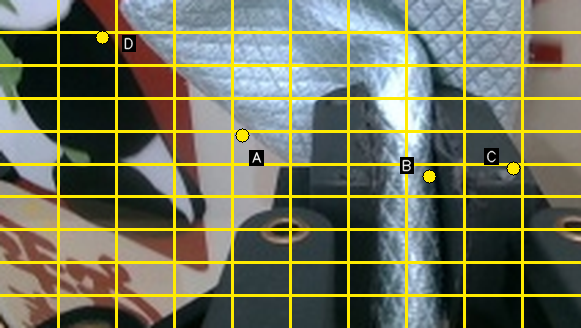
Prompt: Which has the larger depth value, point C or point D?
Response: Point D.

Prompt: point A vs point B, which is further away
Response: Point A.

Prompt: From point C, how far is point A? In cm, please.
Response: Around 8.6 centimetres.

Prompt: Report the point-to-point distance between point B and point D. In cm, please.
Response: Around 10.1 centimetres.

